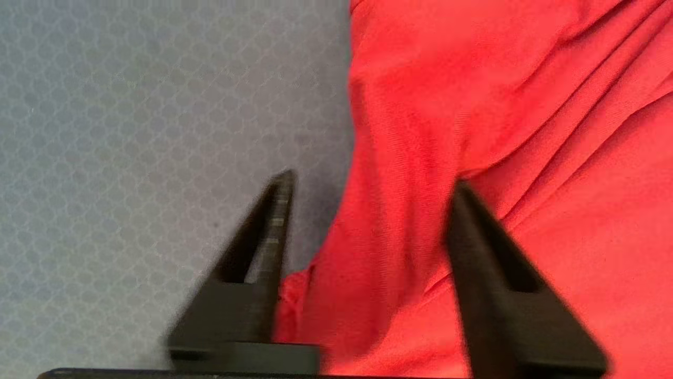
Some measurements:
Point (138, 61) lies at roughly 6 inches from the camera.
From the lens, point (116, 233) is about 7 inches away.
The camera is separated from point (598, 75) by 5 inches.
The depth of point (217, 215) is 6 inches.
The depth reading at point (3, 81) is 6 inches.
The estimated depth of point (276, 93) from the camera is 6 inches.
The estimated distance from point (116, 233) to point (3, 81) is 3 inches.
